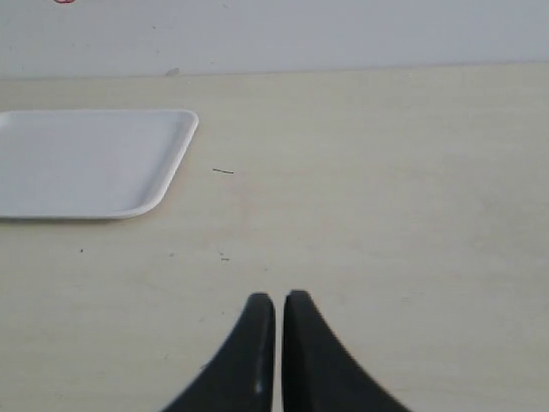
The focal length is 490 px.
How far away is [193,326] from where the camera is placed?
1.097 ft

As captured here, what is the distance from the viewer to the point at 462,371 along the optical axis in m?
0.293

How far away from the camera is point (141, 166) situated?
19.53 inches

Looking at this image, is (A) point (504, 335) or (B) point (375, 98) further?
(B) point (375, 98)

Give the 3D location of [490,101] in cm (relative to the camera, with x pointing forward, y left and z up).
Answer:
(55.4, -24.2, 11.7)

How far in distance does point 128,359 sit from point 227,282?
85 millimetres

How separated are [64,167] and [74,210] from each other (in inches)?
3.13

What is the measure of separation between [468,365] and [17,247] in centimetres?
35.4

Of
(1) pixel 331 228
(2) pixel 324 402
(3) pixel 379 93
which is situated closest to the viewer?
(2) pixel 324 402

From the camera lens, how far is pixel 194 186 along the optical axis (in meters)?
0.465

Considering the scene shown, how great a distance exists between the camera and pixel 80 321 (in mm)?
346

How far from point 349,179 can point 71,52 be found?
0.454 meters

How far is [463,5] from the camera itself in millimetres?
592

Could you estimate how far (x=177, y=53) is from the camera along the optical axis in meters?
0.666

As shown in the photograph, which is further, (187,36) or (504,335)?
(187,36)

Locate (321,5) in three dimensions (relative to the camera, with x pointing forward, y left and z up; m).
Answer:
(0.609, -0.058, 0.248)

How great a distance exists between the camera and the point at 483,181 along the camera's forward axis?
0.436 metres

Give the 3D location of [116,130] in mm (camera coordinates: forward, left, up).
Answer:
(561, 178, 85)

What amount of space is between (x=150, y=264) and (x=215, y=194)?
3.74 inches

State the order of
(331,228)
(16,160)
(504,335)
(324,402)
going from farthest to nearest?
(16,160) > (331,228) > (504,335) > (324,402)

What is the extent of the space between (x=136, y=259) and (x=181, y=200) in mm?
77

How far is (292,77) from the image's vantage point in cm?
64.9

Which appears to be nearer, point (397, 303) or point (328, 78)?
point (397, 303)
